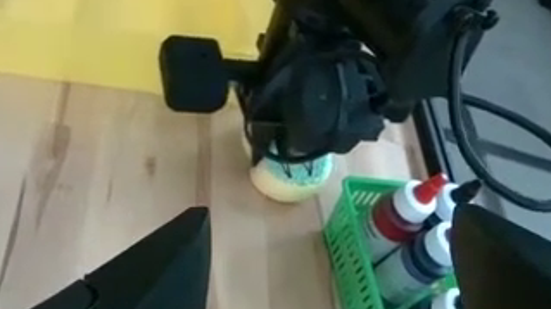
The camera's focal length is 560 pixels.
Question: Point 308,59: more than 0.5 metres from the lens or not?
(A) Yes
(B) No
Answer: (B) No

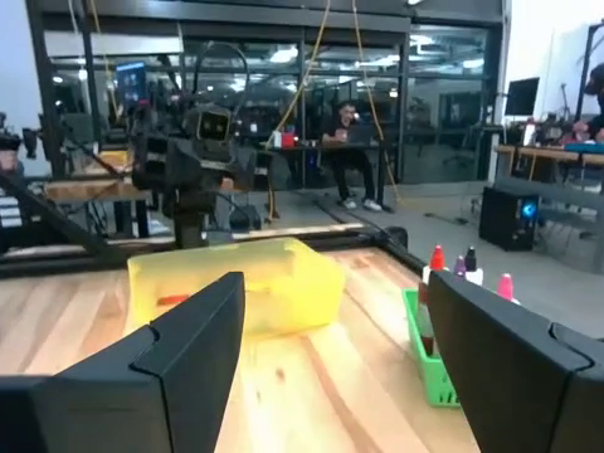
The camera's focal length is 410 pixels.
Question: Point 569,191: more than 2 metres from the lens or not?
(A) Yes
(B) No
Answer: (A) Yes

